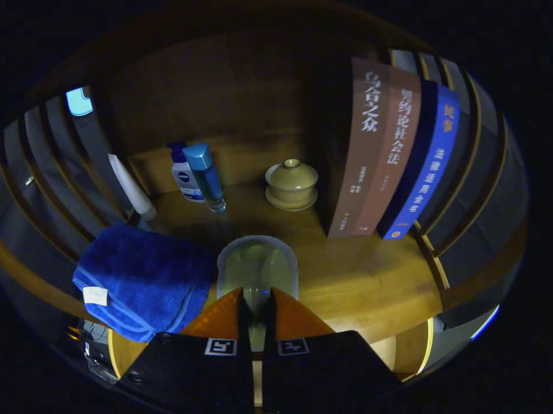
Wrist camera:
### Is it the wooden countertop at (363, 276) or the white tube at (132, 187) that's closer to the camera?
The wooden countertop is nearer the lens.

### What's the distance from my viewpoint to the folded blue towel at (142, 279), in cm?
The camera is 15.7 cm from the folded blue towel at (142, 279).

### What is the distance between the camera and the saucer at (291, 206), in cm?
It's 30.1 cm away.

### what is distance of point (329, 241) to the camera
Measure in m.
Looks like 0.264 m.

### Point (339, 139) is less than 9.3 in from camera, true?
Yes

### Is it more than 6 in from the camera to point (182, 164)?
Yes

